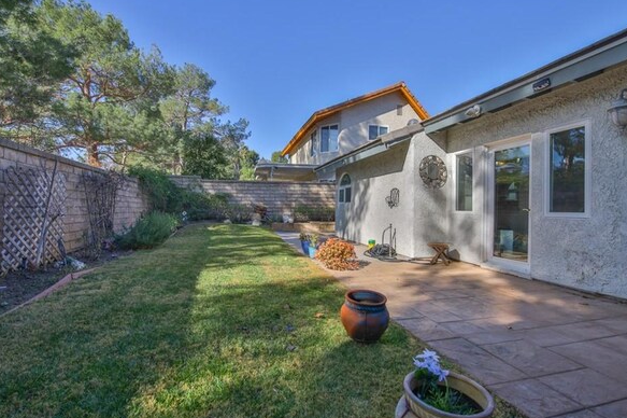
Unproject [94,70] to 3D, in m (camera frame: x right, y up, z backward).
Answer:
(-12.94, 8.14, -18.67)

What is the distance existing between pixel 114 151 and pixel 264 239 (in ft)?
52.2

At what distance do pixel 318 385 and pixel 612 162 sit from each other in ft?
16.0

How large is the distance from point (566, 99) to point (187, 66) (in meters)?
29.5

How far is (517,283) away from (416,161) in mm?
3295

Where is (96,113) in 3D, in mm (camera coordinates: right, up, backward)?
(-11918, 5208, -17324)

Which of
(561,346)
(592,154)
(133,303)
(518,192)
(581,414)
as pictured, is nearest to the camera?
(581,414)

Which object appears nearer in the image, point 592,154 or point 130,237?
point 592,154

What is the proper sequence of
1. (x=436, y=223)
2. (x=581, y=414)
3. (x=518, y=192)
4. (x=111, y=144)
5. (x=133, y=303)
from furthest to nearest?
(x=111, y=144), (x=436, y=223), (x=518, y=192), (x=133, y=303), (x=581, y=414)

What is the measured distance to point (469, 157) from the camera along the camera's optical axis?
7.06 metres

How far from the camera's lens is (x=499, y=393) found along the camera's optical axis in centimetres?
223

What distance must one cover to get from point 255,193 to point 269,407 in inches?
616

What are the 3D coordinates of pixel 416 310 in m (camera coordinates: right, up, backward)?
(1.29, -1.27, -3.99)

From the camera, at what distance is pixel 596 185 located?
4535mm

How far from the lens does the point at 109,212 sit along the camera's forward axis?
343 inches

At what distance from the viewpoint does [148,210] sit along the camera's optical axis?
46.2 feet

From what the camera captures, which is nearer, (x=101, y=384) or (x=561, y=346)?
(x=101, y=384)

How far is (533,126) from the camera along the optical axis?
5.50m

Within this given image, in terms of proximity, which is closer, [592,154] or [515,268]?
[592,154]

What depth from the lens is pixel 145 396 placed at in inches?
82.1

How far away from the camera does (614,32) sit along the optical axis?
3.90 meters

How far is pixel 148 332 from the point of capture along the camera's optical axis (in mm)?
3072

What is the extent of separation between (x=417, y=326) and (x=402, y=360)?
0.87 meters
